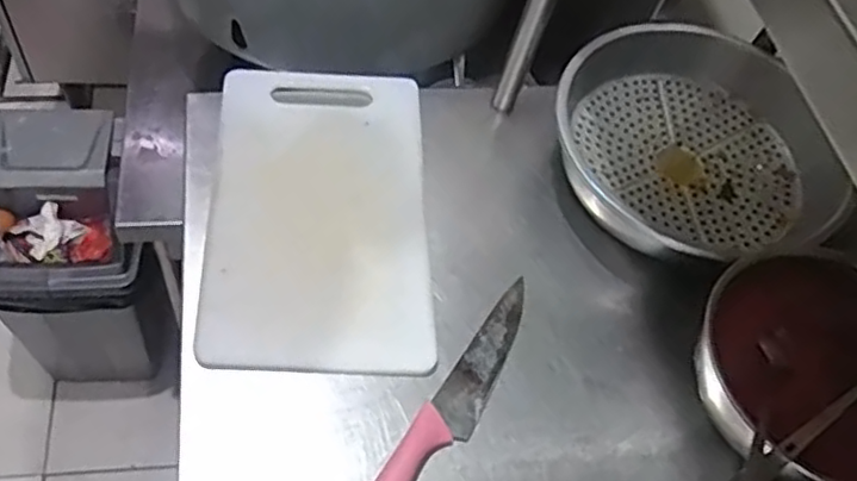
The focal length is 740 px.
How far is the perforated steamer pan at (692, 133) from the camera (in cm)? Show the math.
Opposite edges: (561, 160), (840, 161)
Real size ≈ 26.4 cm
Size in pixels = √((840 − 561)² + (161 − 160)²) = 279 px
Depth = focal length × real size / size in pixels = 740 × 26.4 / 279 = 70.0 cm
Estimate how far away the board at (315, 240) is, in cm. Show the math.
Opposite edges: (315, 73), (315, 372)
Real size ≈ 27.2 cm
Size in pixels = 372 − 73 = 299 px
Depth = focal length × real size / size in pixels = 740 × 27.2 / 299 = 67.3 cm
